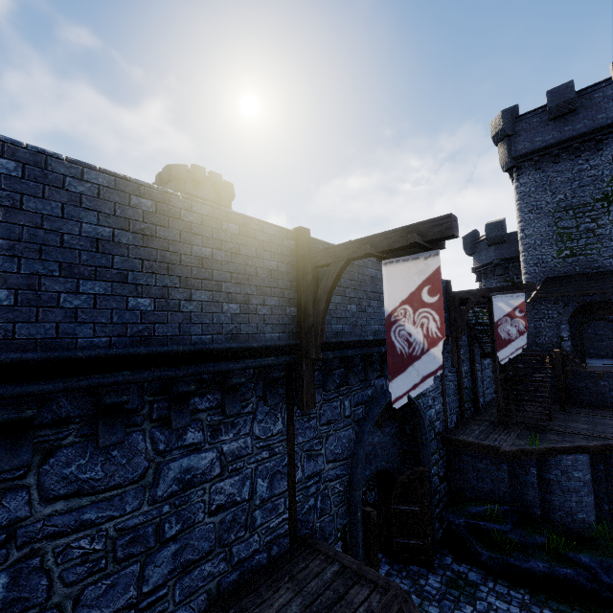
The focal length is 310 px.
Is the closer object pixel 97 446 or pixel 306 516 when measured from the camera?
pixel 97 446

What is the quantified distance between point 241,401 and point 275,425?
43.0 inches

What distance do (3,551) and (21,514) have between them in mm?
367

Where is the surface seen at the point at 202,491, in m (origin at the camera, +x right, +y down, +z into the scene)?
(-1.82, 3.25, 5.37)

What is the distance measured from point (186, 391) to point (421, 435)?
10.2 metres

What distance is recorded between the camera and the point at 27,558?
3705 mm

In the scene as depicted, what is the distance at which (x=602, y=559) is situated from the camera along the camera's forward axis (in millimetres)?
9766

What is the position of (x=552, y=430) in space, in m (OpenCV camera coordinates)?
(11.09, 5.60, 13.84)

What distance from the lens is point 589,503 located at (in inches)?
460

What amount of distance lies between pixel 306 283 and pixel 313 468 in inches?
180

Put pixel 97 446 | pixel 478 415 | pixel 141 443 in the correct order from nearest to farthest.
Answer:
pixel 97 446 < pixel 141 443 < pixel 478 415

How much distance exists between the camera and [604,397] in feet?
58.0

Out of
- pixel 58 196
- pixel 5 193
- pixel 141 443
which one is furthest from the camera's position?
pixel 141 443

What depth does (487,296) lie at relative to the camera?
1381 cm

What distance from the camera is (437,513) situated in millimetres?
12578

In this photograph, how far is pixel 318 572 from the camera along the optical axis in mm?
5984

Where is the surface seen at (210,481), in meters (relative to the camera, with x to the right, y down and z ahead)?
(-1.72, 3.13, 5.49)

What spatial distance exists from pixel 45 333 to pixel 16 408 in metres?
0.88

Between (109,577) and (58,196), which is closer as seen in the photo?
(58,196)

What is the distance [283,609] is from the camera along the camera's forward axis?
518 cm

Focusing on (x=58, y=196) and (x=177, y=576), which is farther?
(x=177, y=576)

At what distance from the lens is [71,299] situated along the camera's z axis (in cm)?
383

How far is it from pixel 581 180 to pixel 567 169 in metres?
1.15
